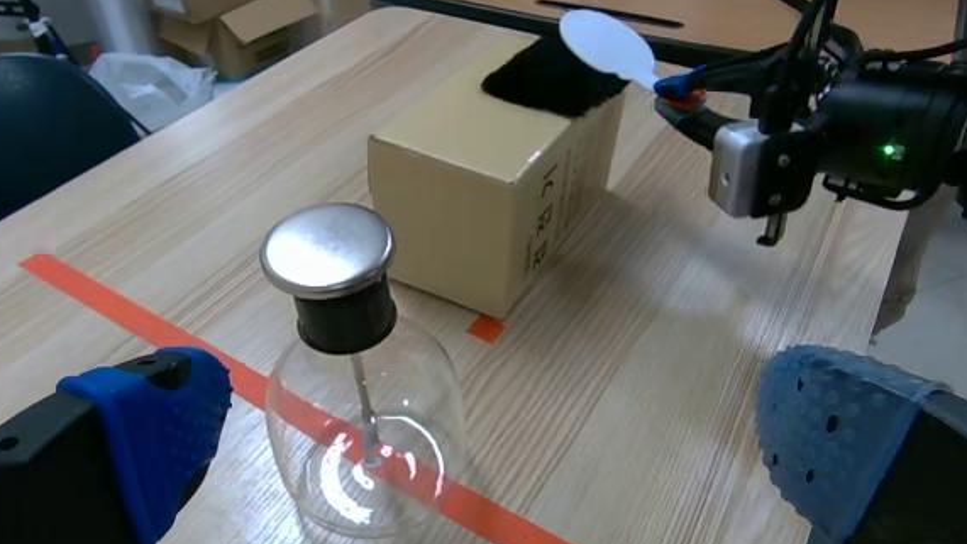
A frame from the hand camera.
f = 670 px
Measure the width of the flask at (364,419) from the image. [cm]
Somewhere near 7.8 cm.
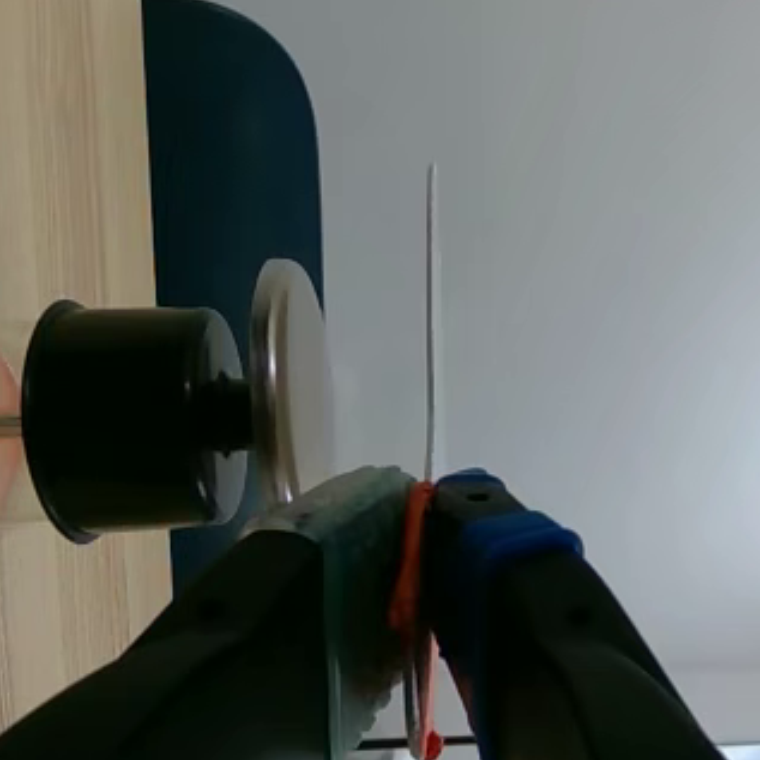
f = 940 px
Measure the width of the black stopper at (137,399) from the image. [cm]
Somewhere near 3.5 cm.
